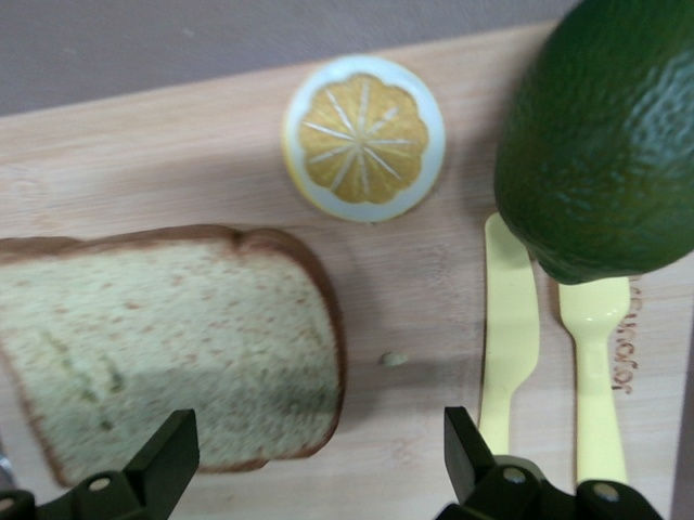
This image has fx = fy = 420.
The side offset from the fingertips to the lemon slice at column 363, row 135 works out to 0.016 m right.
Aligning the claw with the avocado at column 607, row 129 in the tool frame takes 0.069 m right and 0.097 m up.
